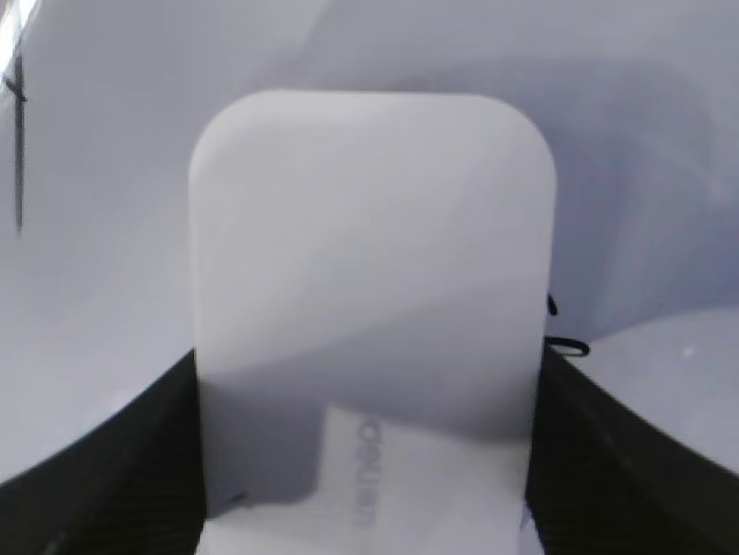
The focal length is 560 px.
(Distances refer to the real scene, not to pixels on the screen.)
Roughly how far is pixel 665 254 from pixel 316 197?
101mm

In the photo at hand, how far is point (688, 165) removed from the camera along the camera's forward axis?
0.466ft

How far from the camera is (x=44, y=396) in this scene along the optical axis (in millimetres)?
163

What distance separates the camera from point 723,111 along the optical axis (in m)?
0.138

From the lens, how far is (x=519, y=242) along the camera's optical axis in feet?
0.313

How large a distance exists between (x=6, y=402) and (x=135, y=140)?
87 millimetres

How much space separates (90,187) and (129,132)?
0.060 feet

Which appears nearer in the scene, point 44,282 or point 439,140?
point 439,140

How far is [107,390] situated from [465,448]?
110 mm

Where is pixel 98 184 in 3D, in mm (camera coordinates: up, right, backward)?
(19, -70, -147)

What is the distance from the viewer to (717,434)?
16.1 cm

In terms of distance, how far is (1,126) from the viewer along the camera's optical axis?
0.472ft

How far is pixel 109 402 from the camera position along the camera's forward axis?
0.535ft

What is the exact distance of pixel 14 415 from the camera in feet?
0.540

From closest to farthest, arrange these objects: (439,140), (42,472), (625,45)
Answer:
(42,472)
(439,140)
(625,45)

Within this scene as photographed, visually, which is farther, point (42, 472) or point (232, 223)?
point (232, 223)

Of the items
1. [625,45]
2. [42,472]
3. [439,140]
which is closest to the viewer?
[42,472]

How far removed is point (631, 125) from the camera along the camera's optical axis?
0.140 m

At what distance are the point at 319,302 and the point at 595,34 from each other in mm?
95

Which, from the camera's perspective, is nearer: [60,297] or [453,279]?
[453,279]

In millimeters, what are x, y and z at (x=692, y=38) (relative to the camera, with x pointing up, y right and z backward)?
(51, 75, -135)

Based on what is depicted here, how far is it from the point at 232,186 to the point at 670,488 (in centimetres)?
7.5

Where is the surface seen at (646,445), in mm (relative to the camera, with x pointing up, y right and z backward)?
(-26, 37, -77)
